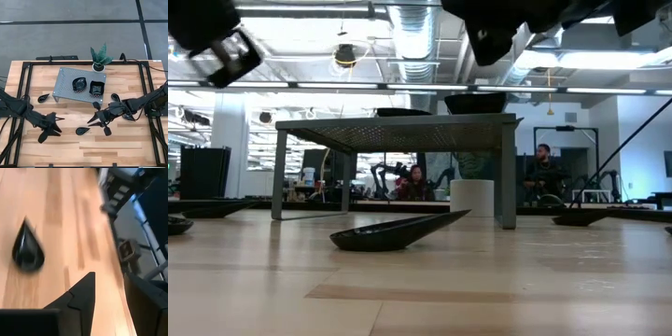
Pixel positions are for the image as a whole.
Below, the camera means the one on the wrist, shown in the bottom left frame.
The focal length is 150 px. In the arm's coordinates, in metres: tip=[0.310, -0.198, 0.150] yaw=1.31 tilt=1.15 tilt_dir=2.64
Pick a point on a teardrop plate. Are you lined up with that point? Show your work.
Teardrop plate: at (27, 252)
Spot straight below the gripper: (51, 333)
Gap right in the image ~ -0.068 m
Gap up in the image ~ 0.109 m
Image right, in the arm's axes = (cos(yaw), sin(yaw)) = (cos(1.31), sin(1.31)) = (0.258, 0.966)
Image up, in the arm's axes = (-sin(yaw), cos(yaw)) = (-0.966, 0.258)
Move = gap right * image right + gap up * image up = -0.068 * (0.258, 0.966) + 0.109 * (-0.966, 0.258) = (-0.123, -0.038) m
Target = tip + move = (0.310, -0.198) + (-0.123, -0.038) = (0.187, -0.236) m
Length of the move = sqrt((-0.123)**2 + (-0.038)**2) = 0.129 m
Lined up (within 0.02 m)? 0.129 >= 0.02, so no
